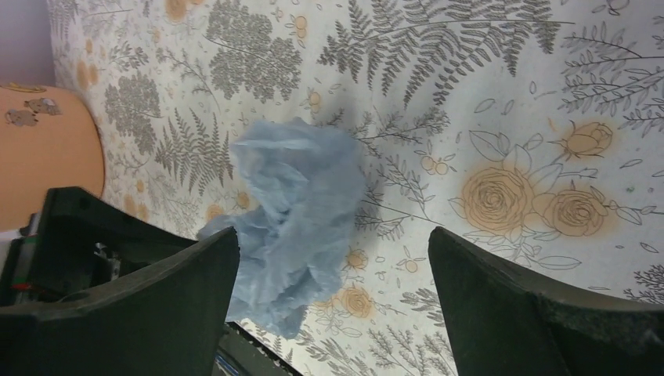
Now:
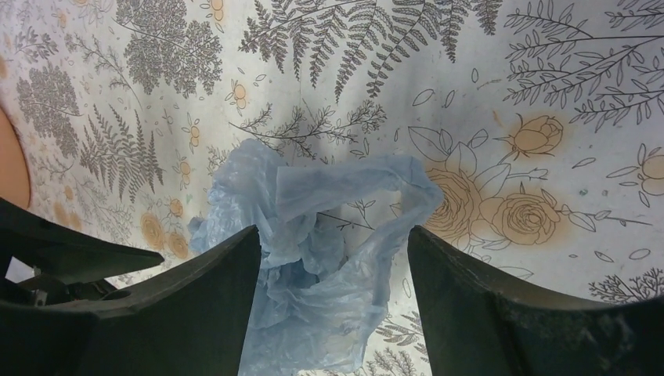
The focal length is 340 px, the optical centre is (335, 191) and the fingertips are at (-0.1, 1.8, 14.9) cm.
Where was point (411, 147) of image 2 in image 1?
[471, 148]
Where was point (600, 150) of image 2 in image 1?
[646, 153]
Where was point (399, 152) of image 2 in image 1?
[460, 152]
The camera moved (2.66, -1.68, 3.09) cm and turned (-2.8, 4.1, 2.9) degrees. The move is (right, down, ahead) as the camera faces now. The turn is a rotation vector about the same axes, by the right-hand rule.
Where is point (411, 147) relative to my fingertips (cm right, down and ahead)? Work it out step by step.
In image 1: (471, 148)
Lens distortion: small
With the camera's turn undone = (471, 148) rotated by (2.8, -4.1, -2.9) degrees = (442, 126)
Parallax in x = 442 - 411 = 31 px
Pixels from centre = 442 - 335 = 107 px
Depth = (focal length * move right - pixels from centre * move ahead) / parallax = (340 * 2.66 - 107 * 3.09) / 31 = (904.4 - 330.63) / 31 = 573.77 / 31 = 18.5 cm
Right of the camera = (x - centre x) * depth / focal length = (411 - 335) * 18.5 / 340 = 4.1 cm
Down from the camera = (y - centre y) * depth / focal length = (147 - 191) * 18.5 / 340 = -2.4 cm
From the fingertips = (right, down, depth) - fingertips = (4.1, -2.4, 18.5) - (-0.1, 1.8, 14.9) = (4.2, -4.2, 3.6) cm
Would the fingertips close on that exact spot? no
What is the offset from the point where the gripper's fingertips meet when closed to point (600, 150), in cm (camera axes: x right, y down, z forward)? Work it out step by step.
In image 1: (646, 153)
Lens distortion: small
With the camera's turn undone = (646, 153) rotated by (2.8, -4.1, -2.9) degrees = (604, 125)
Parallax in y = 125 - 150 = -25 px
Pixels from centre = 125 - 191 = -66 px
Depth = (focal length * move down - pixels from centre * move ahead) / parallax = (340 * (-1.68) - (-66) * 3.09) / (-25) = (-571.2 - (-203.94)) / (-25) = -367.26 / (-25) = 14.7 cm
Right of the camera = (x - centre x) * depth / focal length = (600 - 335) * 14.7 / 340 = 11.5 cm
Down from the camera = (y - centre y) * depth / focal length = (150 - 191) * 14.7 / 340 = -1.8 cm
From the fingertips = (right, down, depth) - fingertips = (11.5, -1.8, 14.7) - (-0.1, 1.8, 14.9) = (11.6, -3.6, -0.2) cm
Would the fingertips close on that exact spot? no
